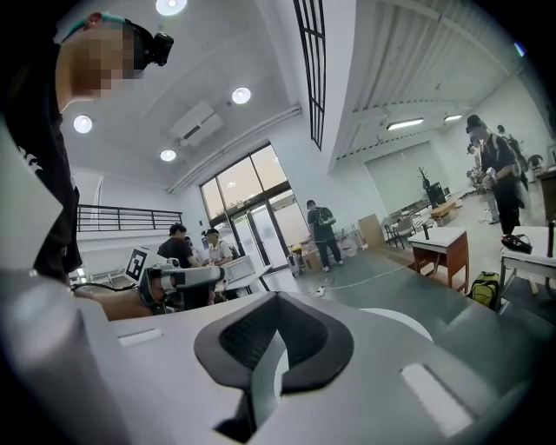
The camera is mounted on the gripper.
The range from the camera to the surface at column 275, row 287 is 290.3 centimetres.
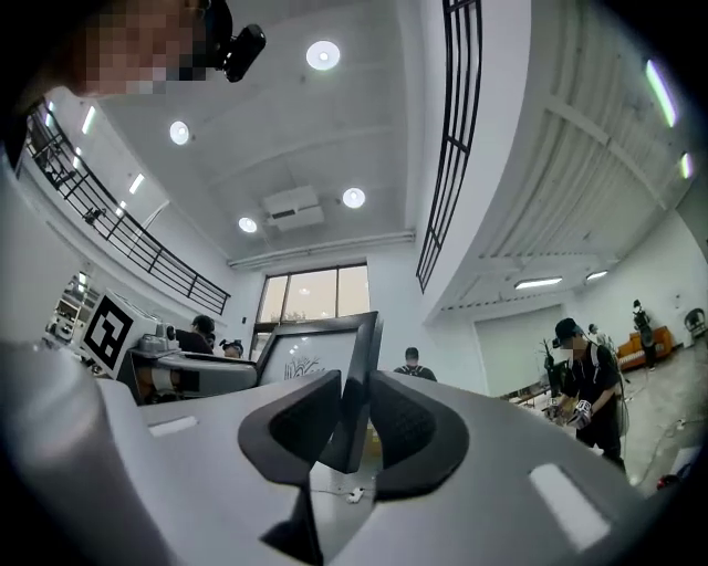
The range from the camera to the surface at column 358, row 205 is 371.3 centimetres.
